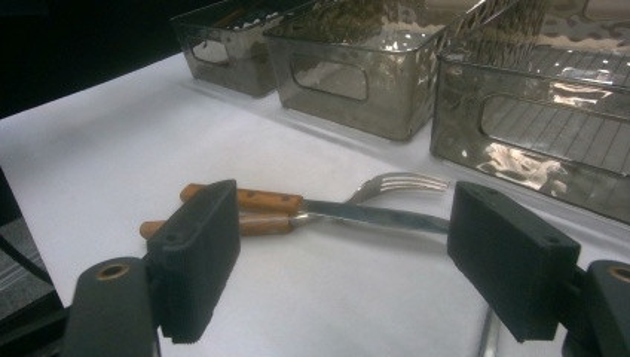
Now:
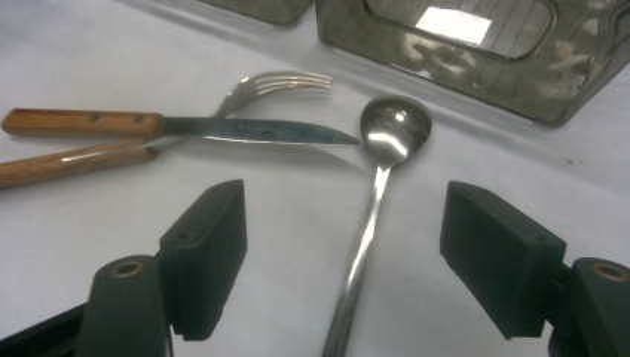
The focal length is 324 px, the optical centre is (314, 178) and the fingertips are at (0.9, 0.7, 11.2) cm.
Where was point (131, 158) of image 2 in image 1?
[275, 228]
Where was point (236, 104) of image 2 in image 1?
[363, 196]
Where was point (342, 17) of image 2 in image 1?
[454, 136]
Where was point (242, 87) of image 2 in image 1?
[370, 183]
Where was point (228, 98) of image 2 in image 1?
[359, 190]
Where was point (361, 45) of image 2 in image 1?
[469, 159]
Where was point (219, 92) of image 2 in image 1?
[344, 187]
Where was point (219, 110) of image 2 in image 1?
[350, 199]
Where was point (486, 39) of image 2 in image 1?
[592, 160]
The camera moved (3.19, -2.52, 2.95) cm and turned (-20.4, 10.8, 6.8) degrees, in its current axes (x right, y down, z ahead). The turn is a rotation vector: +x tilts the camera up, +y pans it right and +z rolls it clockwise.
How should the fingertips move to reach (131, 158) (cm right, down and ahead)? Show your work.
Match in image 1: (275, 228)
Lens distortion: small
Without the rotation = (275, 228) rotated by (20.4, -10.8, -6.8) degrees = (209, 119)
Parallax in x = 209 − 131 = 78 px
Pixels from centre = 209 − 314 = -105 px
Depth = (focal length × move right − pixels from centre × move ahead) ÷ parallax = (324 × 3.19 − (-105) × 2.95) ÷ 78 = (1033.56 − (-309.75)) ÷ 78 = 1343.31 ÷ 78 = 17.2 cm
Right of the camera = (x − centre x) × depth ÷ focal length = (131 − 314) × 17.2 ÷ 324 = -9.7 cm
Down from the camera = (y − centre y) × depth ÷ focal length = (158 − 178) × 17.2 ÷ 324 = -1.1 cm
Offset = (right, down, depth) − fingertips = (-9.7, -1.1, 17.2) − (0.9, 0.7, 11.2) = (-10.6, -1.8, 6.0) cm
If I closed now, would that point be between the fingertips? no
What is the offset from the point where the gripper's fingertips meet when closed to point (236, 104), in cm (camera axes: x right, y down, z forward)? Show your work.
Match in image 1: (363, 196)
Lens distortion: small
Without the rotation = (363, 196) rotated by (20.4, -10.8, -6.8) degrees = (297, 75)
Parallax in x = 297 − 236 = 61 px
Pixels from centre = 297 − 314 = -17 px
Depth = (focal length × move right − pixels from centre × move ahead) ÷ parallax = (324 × 3.19 − (-17) × 2.95) ÷ 61 = (1033.56 − (-50.15)) ÷ 61 = 1083.71 ÷ 61 = 17.8 cm
Right of the camera = (x − centre x) × depth ÷ focal length = (236 − 314) × 17.8 ÷ 324 = -4.3 cm
Down from the camera = (y − centre y) × depth ÷ focal length = (104 − 178) × 17.8 ÷ 324 = -4.1 cm
Offset = (right, down, depth) − fingertips = (-4.3, -4.1, 17.8) − (0.9, 0.7, 11.2) = (-5.2, -4.8, 6.6) cm
If I closed now, would that point be between the fingertips? no
